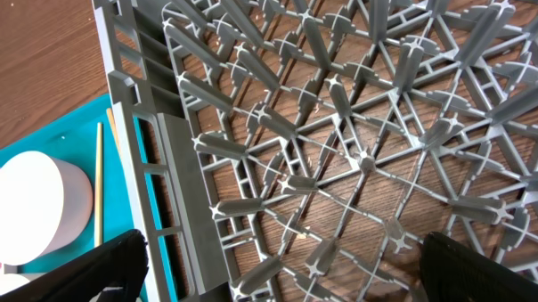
Swiping the thin wooden chopstick at x=100, y=125 toward the gripper: left or right, from the camera's view?
right
The grey dish rack at x=147, y=49 never gets reached by a sideways scan starting at the image centre if the scan goes which way, right or left?
right
